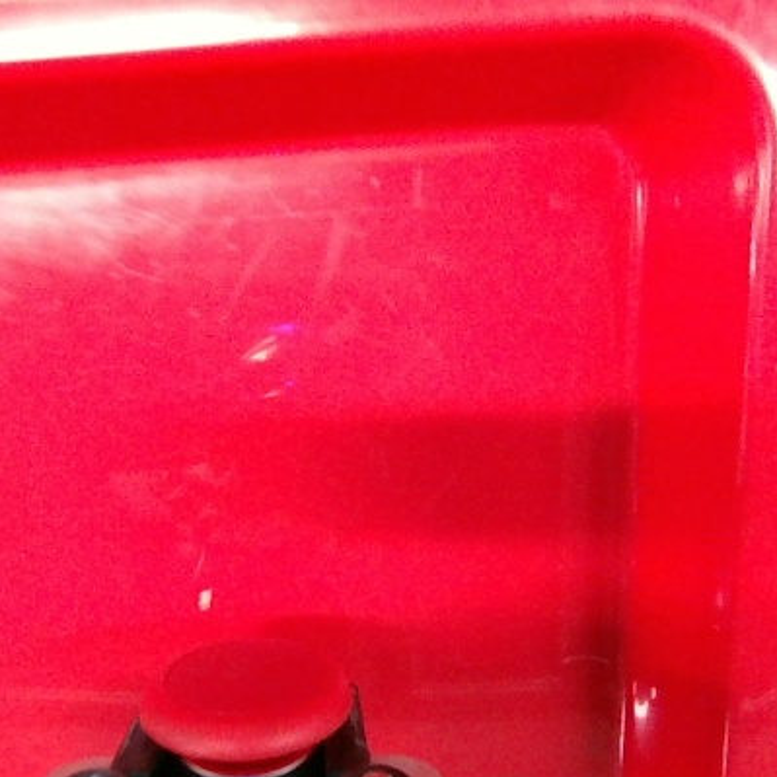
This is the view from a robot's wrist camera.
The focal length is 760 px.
open gripper how much for the red button at x=250, y=702?
=> Approximately 1.5 inches
Estimate the distance between the camera and the red button at x=250, y=702.
=> Approximately 5.3 inches
